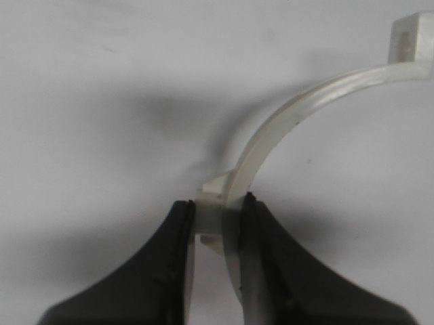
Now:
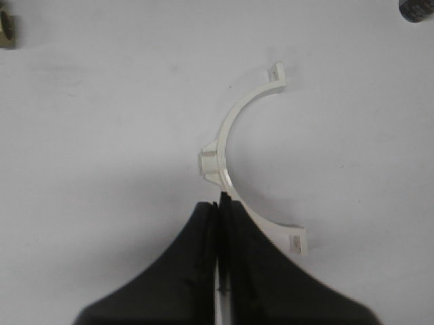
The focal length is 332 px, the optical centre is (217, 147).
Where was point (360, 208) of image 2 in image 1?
out of view
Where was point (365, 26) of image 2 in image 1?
out of view
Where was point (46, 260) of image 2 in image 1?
[35, 282]
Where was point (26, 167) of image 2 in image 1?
[21, 142]
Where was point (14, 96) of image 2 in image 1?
[15, 25]
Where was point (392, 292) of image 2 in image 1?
out of view
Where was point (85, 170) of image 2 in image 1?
[110, 160]
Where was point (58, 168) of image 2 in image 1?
[70, 151]
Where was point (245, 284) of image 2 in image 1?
on the gripper
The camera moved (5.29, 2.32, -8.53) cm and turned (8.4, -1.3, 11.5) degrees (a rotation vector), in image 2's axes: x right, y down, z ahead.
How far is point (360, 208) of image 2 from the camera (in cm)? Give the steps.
In image 1: out of view, so can't triangulate
Depth: about 28.0 cm
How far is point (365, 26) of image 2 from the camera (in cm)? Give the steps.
In image 1: out of view, so can't triangulate
Depth: about 30.2 cm
